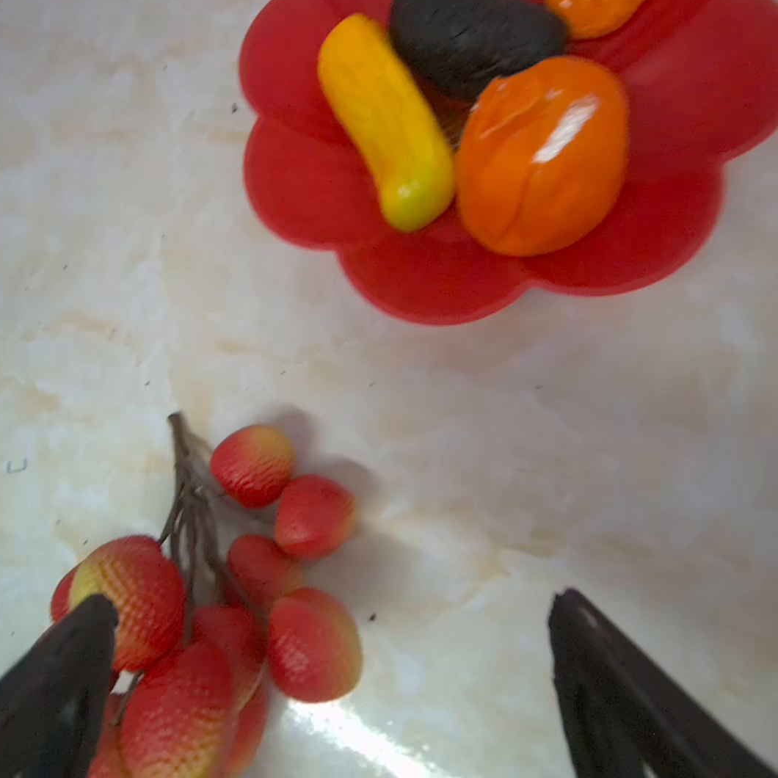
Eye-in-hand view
- Should a claim that the strawberry at 255,458 takes up more space than the small orange at 539,161 be corrected?
= yes
- Which direction, right or left, would the strawberry at 255,458 need to go to end up on the other side of the small orange at 539,161 as seen by the camera?
= right
- Laying a cloth over one half of the frame, right or left, which half leaves the part of the fruit bowl at 706,57 uncovered?
= left
- From the camera's view, which of left or right makes the statement 'the small orange at 539,161 lies to the ___ of the strawberry at 255,458' untrue?
= left
- Suppose the length of the strawberry at 255,458 minus the length of the small orange at 539,161 came out below zero. Must something have gone wrong?
= no
- Where would the fruit bowl at 706,57 land, top or bottom, once the image is given a quarter-turn counterclockwise?
= top
